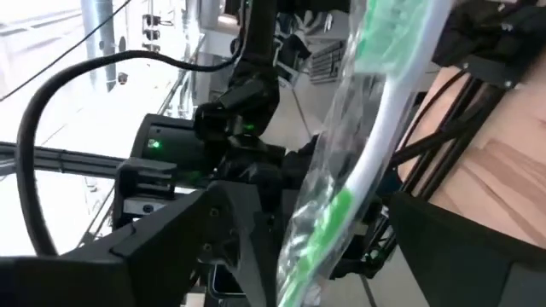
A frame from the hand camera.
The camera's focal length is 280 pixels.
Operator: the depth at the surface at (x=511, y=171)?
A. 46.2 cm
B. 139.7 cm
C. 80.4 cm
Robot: A
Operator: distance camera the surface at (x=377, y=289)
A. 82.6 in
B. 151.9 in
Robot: A
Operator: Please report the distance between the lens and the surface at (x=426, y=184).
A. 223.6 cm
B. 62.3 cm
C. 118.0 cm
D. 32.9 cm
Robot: B
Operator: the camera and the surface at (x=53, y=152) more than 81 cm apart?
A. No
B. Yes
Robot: A
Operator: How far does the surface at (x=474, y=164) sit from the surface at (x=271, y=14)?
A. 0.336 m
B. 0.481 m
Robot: B
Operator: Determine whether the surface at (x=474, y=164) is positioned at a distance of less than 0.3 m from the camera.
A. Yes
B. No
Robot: B
